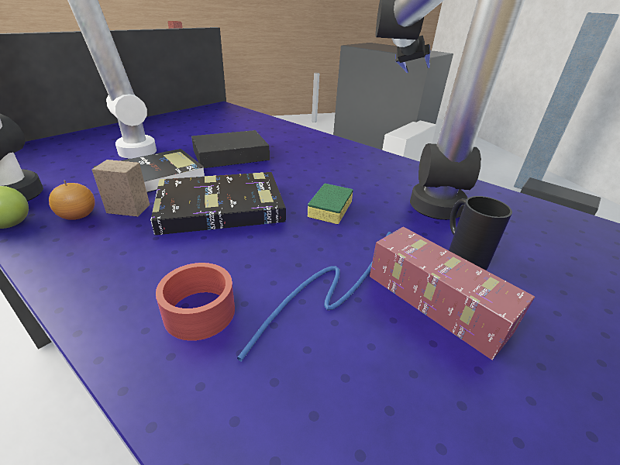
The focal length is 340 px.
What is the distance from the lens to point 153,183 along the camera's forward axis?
0.724 m

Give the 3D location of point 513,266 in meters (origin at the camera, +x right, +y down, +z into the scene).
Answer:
(0.339, 0.058, 0.574)

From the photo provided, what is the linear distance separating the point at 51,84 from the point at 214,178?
0.594 meters

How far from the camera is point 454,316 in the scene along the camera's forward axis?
440 millimetres

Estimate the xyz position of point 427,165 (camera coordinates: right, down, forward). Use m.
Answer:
(0.225, -0.129, 0.660)

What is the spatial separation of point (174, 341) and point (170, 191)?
344 mm

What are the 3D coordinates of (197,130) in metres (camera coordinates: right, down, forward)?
(-0.346, -0.313, 1.056)

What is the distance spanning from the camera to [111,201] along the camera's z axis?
63.4 centimetres

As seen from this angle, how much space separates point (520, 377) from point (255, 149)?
70.6 centimetres

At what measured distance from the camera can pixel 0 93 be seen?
84.5 cm

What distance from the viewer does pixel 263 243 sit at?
59.5 cm

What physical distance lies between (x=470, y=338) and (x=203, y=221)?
45.4cm

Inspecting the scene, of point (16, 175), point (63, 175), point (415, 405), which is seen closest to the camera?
point (415, 405)

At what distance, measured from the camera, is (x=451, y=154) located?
0.632m

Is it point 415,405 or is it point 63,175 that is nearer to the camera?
point 415,405

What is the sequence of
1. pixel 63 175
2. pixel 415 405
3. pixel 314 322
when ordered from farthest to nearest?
1. pixel 63 175
2. pixel 314 322
3. pixel 415 405

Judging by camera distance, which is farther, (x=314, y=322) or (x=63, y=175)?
(x=63, y=175)

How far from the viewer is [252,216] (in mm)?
629

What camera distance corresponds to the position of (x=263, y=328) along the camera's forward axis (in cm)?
43.6

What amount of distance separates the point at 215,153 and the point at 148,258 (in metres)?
0.361

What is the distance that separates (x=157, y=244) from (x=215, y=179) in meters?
0.201

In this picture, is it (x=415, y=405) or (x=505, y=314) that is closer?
(x=415, y=405)

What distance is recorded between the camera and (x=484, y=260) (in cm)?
54.2
